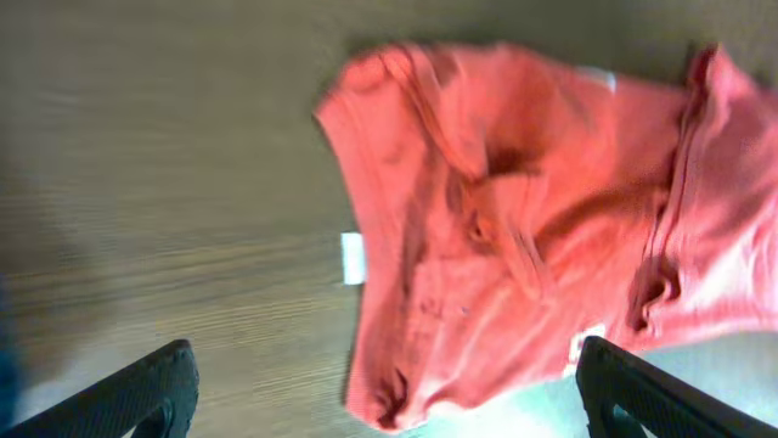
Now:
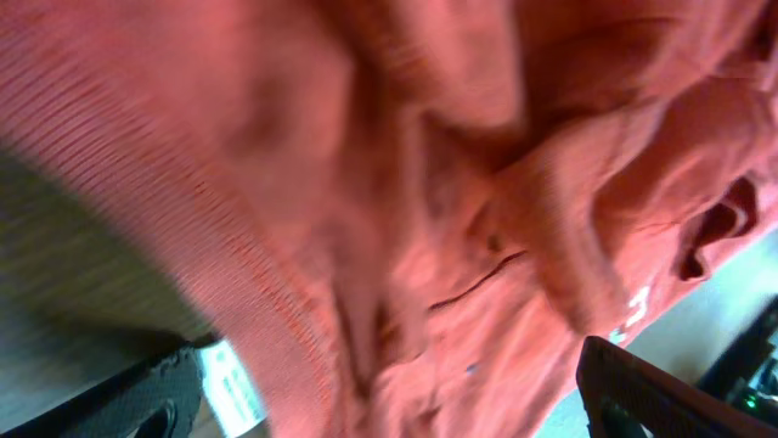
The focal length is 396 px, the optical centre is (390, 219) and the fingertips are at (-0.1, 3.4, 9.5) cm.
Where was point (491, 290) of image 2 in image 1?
[478, 263]
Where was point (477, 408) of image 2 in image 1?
[464, 337]
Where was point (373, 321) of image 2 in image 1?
[417, 249]
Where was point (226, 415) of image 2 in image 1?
[349, 269]
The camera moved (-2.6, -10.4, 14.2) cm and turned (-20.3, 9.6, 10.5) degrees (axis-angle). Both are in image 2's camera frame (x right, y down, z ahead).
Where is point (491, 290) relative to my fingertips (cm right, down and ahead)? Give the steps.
In image 1: (478, 263)
Lens distortion: small
Without the rotation = (478, 263) rotated by (20.3, -9.6, -10.5) degrees = (405, 111)
Disparity in y = 111 - 290 = -179 px
Pixels from centre = 111 - 219 = -108 px
Depth = (focal length * move down - pixels from centre * move ahead) / disparity = (396 * (-10.4) - (-108) * 14.2) / (-179) = (-4118.4 - (-1533.6)) / (-179) = -2584.8 / (-179) = 14.4 cm
Right of the camera = (x - centre x) * depth / focal length = (491 - 390) * 14.4 / 396 = 3.7 cm
Down from the camera = (y - centre y) * depth / focal length = (290 - 219) * 14.4 / 396 = 2.6 cm
Offset = (right, down, depth) - fingertips = (3.7, 2.6, 14.4) - (-0.1, 3.4, 9.5) = (3.8, -0.8, 4.9) cm
Is that point where the fingertips would close? no
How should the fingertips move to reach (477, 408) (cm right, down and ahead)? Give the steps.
In image 1: (464, 337)
Lens distortion: small
Without the rotation = (464, 337) rotated by (20.3, -9.6, -10.5) degrees = (402, 184)
Disparity in y = 184 - 408 = -224 px
Pixels from centre = 184 - 219 = -35 px
Depth = (focal length * move down - pixels from centre * move ahead) / disparity = (396 * (-10.4) - (-35) * 14.2) / (-224) = (-4118.4 - (-497)) / (-224) = -3621.4 / (-224) = 16.2 cm
Right of the camera = (x - centre x) * depth / focal length = (477 - 390) * 16.2 / 396 = 3.6 cm
Down from the camera = (y - centre y) * depth / focal length = (408 - 219) * 16.2 / 396 = 7.7 cm
Offset = (right, down, depth) - fingertips = (3.6, 7.7, 16.2) - (-0.1, 3.4, 9.5) = (3.7, 4.3, 6.7) cm
Is that point where the fingertips would close? no
